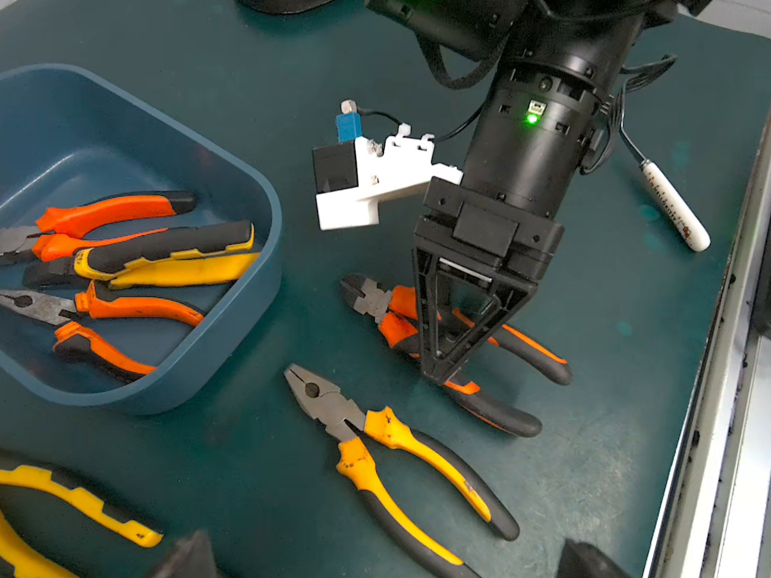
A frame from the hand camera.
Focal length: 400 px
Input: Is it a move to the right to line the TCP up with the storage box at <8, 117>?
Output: no
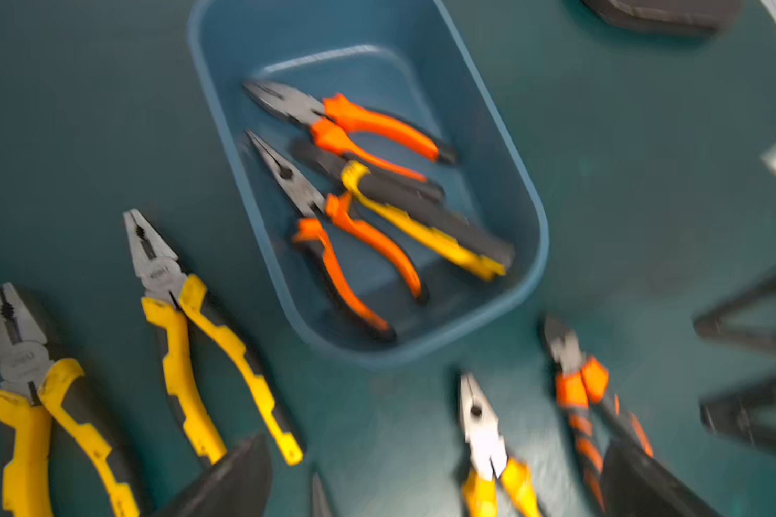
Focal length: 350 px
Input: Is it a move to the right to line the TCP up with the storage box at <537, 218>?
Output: yes
